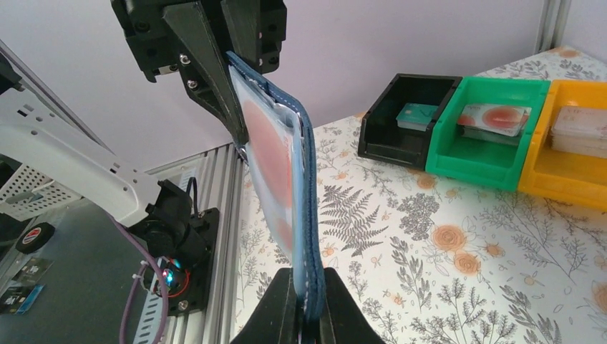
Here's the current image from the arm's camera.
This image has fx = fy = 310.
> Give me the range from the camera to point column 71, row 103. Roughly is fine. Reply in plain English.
65 cm or so.
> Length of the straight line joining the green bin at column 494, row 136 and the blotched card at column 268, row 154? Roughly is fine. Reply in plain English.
roughly 47 cm
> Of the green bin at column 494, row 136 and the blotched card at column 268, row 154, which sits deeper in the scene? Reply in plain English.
Looks like the green bin.
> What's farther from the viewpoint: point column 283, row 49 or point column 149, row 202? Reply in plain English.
Point column 283, row 49 is the farther one.
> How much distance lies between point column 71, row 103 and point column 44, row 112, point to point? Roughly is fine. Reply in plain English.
They're about 38 cm apart.
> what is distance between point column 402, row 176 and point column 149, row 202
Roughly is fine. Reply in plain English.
39 cm
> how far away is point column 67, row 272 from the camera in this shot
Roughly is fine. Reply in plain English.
I'd estimate 61 cm.
